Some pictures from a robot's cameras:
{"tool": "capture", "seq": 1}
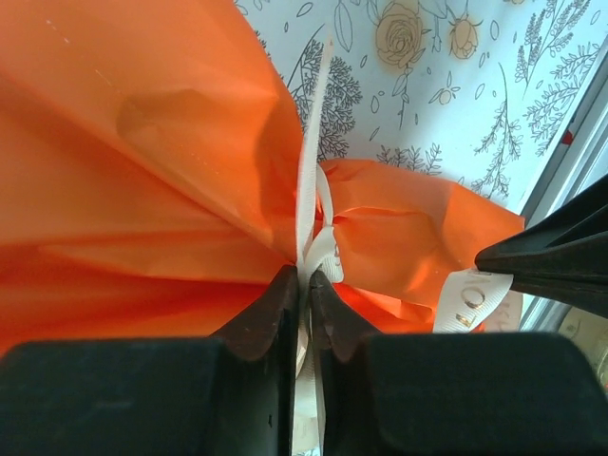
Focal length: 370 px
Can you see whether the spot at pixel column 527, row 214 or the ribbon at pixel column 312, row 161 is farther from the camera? the spot at pixel column 527, row 214
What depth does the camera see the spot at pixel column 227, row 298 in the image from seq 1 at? 6.8 inches
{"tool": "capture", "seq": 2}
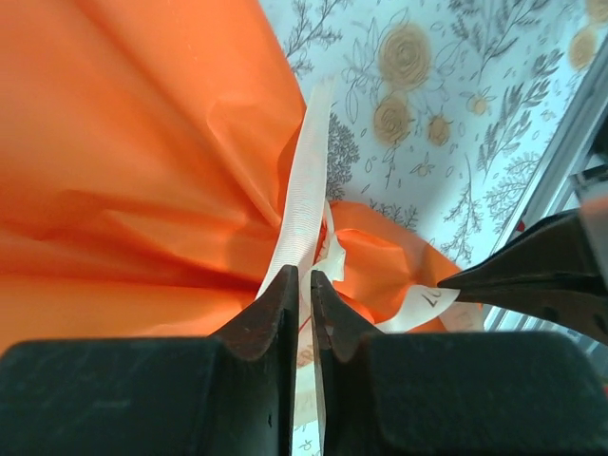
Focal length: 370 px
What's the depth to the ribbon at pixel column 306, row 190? 6.6 inches
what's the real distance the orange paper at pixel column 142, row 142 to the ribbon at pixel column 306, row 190 2.9 inches
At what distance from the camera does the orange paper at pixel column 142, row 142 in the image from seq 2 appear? 6.2 inches
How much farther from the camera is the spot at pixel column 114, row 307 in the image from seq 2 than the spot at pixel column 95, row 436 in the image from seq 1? 5.2 inches
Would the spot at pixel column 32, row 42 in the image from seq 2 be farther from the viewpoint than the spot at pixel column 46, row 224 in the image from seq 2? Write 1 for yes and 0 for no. 0
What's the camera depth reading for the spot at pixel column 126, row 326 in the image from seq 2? 6.3 inches
